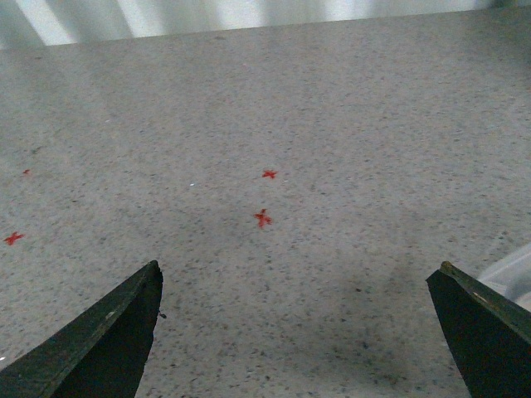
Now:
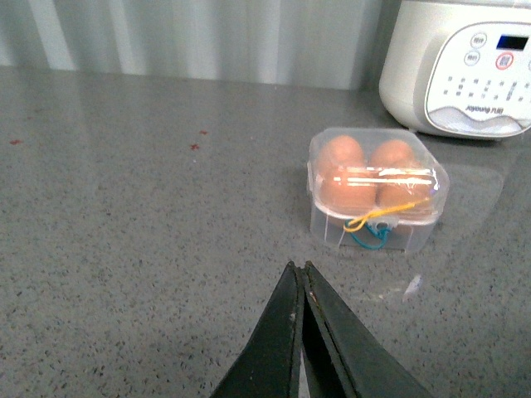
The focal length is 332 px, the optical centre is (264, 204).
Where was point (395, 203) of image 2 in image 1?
out of view
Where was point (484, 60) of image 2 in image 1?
out of view
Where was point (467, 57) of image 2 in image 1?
out of view
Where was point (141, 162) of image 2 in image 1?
[189, 274]
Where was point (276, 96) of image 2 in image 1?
[360, 53]
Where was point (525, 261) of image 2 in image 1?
out of view
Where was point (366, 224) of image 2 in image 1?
out of view
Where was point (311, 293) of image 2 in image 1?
on the gripper
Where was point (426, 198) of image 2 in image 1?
out of view
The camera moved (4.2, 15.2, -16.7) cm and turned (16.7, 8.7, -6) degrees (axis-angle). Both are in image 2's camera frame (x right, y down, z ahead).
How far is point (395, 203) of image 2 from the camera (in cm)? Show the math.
In image 1: out of view, so can't triangulate
Depth by eye ≈ 24.0 cm
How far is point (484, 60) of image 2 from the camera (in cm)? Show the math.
In image 1: out of view, so can't triangulate
Depth by eye ≈ 39.0 cm
